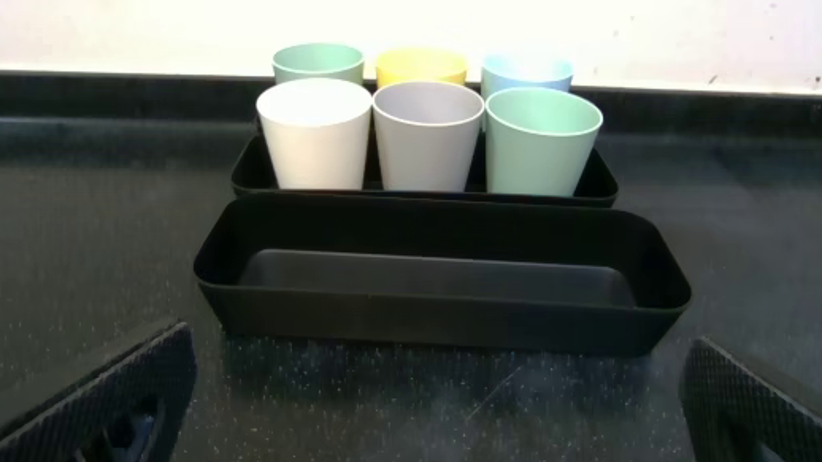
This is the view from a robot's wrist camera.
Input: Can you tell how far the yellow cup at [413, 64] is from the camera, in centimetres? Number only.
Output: 41.8
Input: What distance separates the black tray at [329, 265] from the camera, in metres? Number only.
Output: 0.341
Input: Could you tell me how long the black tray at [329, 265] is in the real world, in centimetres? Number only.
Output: 27.2
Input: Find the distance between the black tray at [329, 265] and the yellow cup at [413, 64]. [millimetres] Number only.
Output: 181
